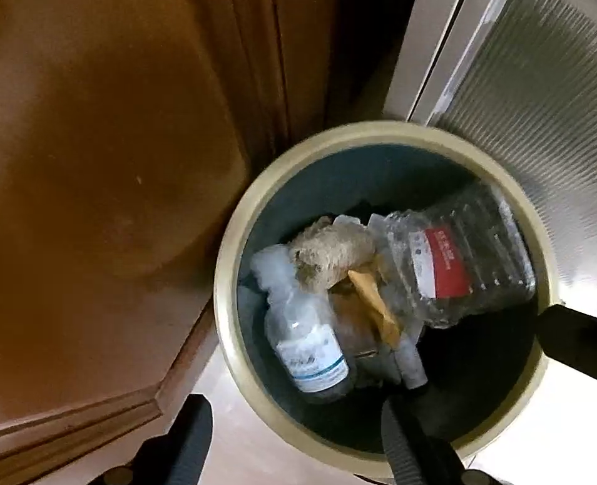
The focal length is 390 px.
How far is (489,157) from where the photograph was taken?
0.260m

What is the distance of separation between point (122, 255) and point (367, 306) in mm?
222

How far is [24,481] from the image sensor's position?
135mm

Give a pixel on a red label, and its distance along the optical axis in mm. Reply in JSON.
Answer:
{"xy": [457, 272], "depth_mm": 307}

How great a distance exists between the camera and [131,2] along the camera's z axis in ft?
0.307

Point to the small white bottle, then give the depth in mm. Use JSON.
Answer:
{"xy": [410, 366], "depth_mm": 347}

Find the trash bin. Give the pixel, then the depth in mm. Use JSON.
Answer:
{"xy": [231, 234], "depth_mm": 254}

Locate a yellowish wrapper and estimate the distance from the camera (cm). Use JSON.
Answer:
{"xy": [372, 303], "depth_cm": 32.6}

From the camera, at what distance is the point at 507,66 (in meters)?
0.179

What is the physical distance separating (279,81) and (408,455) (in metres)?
0.206

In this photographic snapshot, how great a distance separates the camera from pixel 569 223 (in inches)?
10.14

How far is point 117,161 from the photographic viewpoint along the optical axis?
13.4 centimetres

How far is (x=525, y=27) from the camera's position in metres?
0.146

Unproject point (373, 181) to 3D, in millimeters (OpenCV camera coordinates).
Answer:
(65, -54, 331)

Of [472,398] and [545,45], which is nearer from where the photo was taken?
[545,45]

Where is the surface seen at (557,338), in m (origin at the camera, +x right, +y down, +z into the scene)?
(0.087, 0.028, 0.105)

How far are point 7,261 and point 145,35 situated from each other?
0.284 feet

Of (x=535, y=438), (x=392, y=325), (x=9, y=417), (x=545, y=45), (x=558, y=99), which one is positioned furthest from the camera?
(x=535, y=438)

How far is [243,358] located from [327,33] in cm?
21.6

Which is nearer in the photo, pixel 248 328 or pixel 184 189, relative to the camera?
pixel 184 189

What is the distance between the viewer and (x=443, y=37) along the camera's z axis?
0.182m

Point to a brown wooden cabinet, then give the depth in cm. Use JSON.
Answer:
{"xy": [12, 166], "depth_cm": 8.6}
